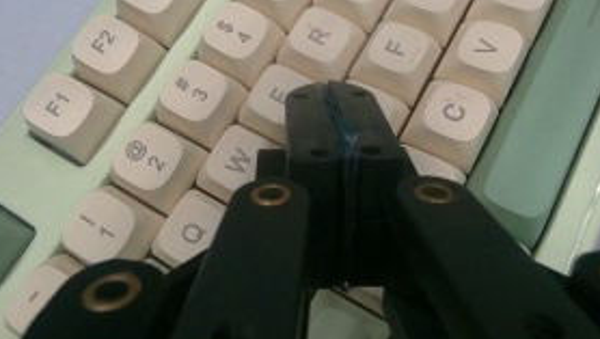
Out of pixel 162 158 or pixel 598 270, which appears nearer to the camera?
pixel 598 270

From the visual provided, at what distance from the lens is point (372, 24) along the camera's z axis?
0.391 feet

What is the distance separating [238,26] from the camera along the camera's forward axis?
0.381 feet

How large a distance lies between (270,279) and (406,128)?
0.200 feet

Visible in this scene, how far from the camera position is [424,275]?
0.069 metres

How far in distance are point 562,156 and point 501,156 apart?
13 millimetres

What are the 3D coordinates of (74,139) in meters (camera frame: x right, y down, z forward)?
(-0.054, -0.007, 0.113)

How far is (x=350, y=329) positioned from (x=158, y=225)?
4.9 centimetres

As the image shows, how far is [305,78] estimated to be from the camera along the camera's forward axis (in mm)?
113

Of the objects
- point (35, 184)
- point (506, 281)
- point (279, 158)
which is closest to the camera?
point (506, 281)

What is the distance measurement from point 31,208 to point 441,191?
9.7 cm

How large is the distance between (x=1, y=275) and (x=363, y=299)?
3.29 inches

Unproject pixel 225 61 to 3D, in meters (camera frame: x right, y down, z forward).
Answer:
(-0.018, -0.027, 0.115)

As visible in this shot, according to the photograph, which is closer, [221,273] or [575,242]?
[221,273]

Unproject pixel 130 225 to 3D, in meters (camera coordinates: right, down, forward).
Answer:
(-0.037, 0.012, 0.104)

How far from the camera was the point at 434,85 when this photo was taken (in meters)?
0.110

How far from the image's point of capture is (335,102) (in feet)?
0.318

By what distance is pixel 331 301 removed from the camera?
9.0 cm

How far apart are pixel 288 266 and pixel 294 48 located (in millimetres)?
68

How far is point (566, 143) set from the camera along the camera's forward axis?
0.101m

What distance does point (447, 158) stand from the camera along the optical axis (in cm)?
10.3

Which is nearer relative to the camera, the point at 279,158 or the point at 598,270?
the point at 598,270

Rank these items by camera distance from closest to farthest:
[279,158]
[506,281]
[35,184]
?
1. [506,281]
2. [279,158]
3. [35,184]
